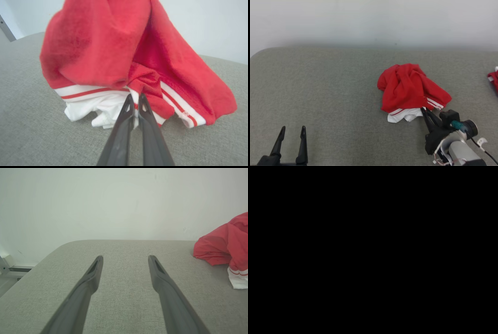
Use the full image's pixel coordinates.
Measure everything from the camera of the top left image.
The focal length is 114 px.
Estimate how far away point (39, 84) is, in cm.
20.3
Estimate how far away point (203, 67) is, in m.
0.122
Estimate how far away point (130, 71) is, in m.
0.116
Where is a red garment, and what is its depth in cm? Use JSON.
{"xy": [95, 47], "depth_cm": 9.6}
